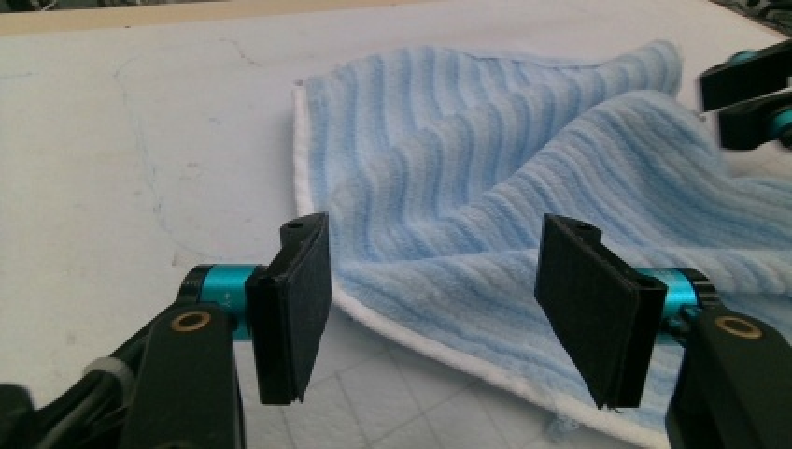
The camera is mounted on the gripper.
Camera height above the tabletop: 14 cm.
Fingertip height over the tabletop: 5 cm.
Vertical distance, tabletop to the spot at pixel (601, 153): 3 cm.
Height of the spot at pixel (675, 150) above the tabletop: 4 cm.
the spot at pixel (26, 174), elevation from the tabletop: 0 cm.
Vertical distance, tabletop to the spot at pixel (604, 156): 3 cm.
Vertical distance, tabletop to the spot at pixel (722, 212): 2 cm.
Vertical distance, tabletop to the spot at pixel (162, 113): 0 cm.
